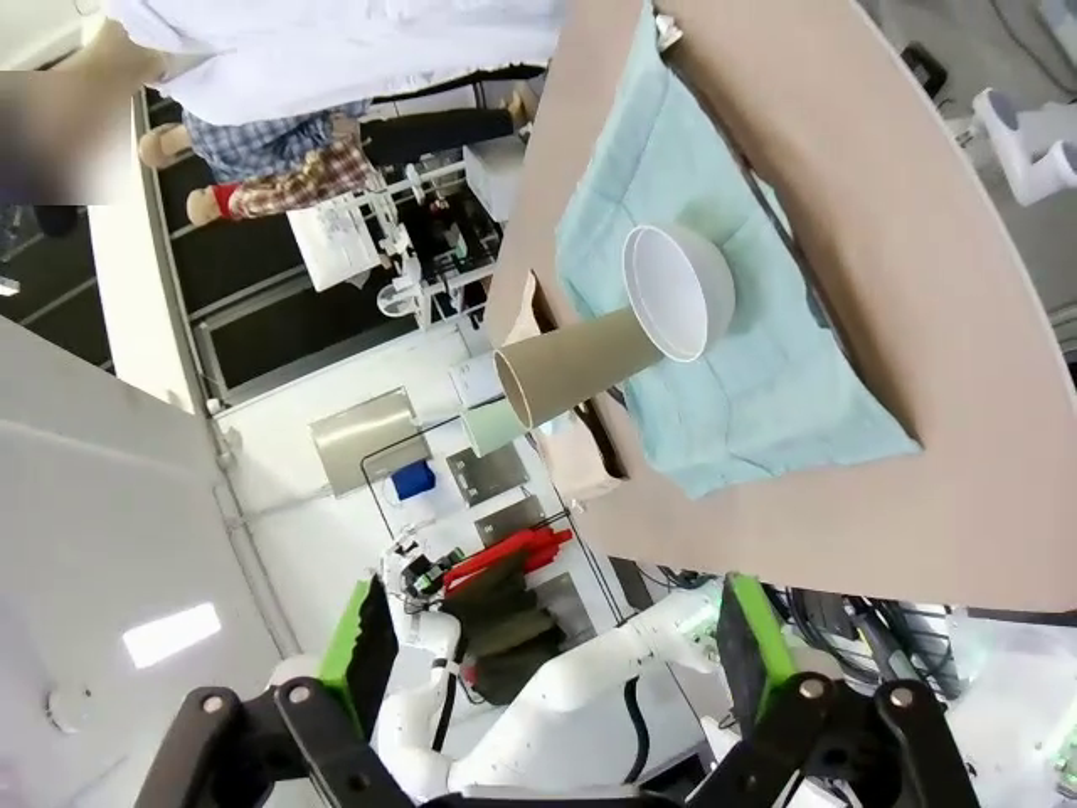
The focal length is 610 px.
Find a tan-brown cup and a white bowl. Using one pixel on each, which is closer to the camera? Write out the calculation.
Tan-brown cup: at (551, 371), depth ≈ 56.3 cm
White bowl: at (675, 293), depth ≈ 49.7 cm
Comparison: 49.7 < 56.3
Closer: white bowl
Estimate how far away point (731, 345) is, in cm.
50.4
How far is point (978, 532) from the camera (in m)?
0.315
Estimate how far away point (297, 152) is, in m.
2.043
